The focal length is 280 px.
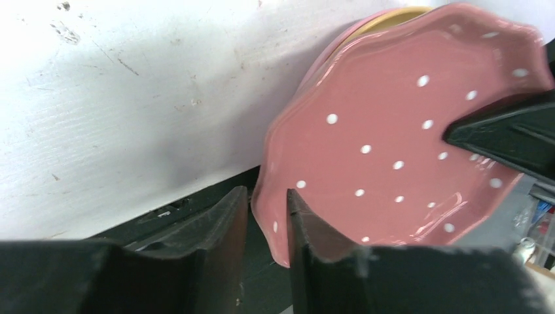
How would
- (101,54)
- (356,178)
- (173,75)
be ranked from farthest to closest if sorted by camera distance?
(356,178) > (173,75) > (101,54)

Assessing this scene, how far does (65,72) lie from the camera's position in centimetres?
13.7

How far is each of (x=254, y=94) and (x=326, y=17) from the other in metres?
0.077

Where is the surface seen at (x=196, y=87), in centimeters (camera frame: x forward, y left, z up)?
(17.2, 4.9, 4.4)

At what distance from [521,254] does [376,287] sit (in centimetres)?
91.5

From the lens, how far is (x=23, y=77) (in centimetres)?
12.9

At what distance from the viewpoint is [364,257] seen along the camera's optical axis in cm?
3.3

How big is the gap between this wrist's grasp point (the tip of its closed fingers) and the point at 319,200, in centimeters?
5.1

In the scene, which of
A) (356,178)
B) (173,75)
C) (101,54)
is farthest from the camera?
(356,178)

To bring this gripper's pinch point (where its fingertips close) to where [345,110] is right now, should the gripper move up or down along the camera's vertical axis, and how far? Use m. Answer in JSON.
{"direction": "up", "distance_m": 0.044}

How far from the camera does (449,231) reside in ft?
0.738

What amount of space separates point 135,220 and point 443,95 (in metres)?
0.205

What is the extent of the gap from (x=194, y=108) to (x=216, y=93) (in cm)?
1.7

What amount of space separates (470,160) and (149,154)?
0.217m

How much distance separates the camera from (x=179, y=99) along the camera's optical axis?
169 mm

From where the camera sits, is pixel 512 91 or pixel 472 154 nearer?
pixel 512 91

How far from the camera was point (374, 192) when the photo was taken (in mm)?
198

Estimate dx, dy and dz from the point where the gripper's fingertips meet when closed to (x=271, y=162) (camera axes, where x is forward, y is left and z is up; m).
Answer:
(0.003, -0.003, 0.016)

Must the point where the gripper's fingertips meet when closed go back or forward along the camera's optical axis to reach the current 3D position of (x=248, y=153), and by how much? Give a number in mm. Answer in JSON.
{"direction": "forward", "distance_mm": 57}

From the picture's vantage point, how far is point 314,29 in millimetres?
200

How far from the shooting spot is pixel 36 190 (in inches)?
5.78

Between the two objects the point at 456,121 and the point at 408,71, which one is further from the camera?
the point at 456,121

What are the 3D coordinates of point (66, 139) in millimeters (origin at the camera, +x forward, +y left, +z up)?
(146, 109, 11)

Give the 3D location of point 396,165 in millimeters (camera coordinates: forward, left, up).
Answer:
(189, -81, -3)

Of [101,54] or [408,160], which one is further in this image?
[408,160]

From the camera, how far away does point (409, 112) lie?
169mm

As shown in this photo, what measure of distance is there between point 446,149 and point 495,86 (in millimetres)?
47
